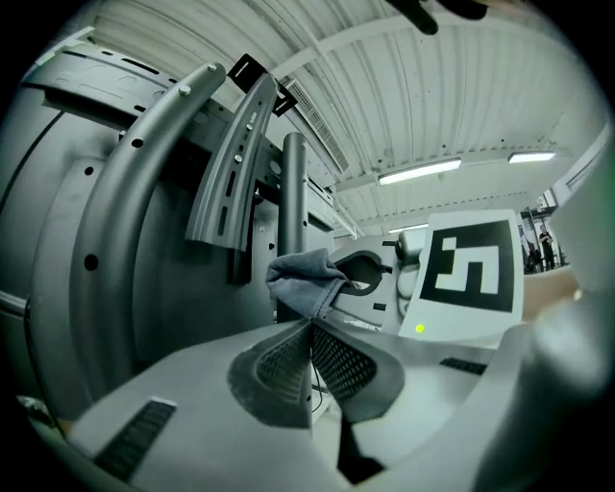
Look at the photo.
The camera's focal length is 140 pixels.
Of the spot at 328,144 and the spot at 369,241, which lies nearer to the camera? The spot at 369,241.
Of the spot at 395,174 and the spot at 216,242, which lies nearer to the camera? The spot at 216,242.
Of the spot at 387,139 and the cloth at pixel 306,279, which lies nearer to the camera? The cloth at pixel 306,279.
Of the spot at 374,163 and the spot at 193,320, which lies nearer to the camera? The spot at 193,320.
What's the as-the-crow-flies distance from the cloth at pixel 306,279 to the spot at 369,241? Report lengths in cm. 8.3 cm.
